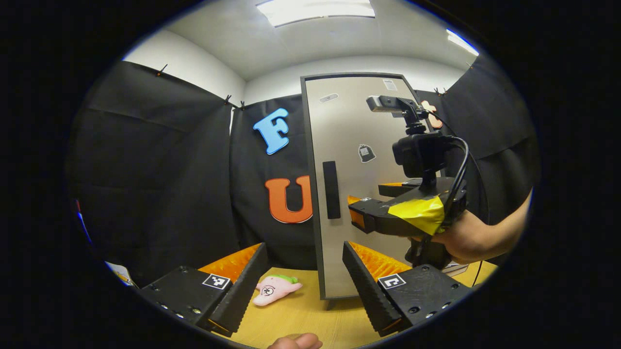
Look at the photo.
I'd like to know which is nearer the camera: the black vertical handle at pixel (331, 189) or the spot at (290, 156). Answer in JSON.
=> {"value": "black vertical handle at pixel (331, 189)"}
At what distance from the camera does the beige cabinet door at pixel (349, 160) appear (mm)? Answer in JSON.
=> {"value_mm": 343}
Does the spot at (346, 213) or the small pink plush toy at pixel (274, 289) sit farther from the camera? Answer in JSON.
=> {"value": "small pink plush toy at pixel (274, 289)"}
Between the spot at (213, 258) and the spot at (242, 91), what's closest to the camera? Answer in JSON.
=> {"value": "spot at (213, 258)"}
How far apart are the beige cabinet door at pixel (349, 160) and the small pink plush toy at pixel (274, 289) in real space, point to point (mm)? Answer in JSON.
=> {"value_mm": 576}
Please tell me the depth of the spot at (342, 138) as seen from the camera. [mm] Answer in JSON.
=> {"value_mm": 353}
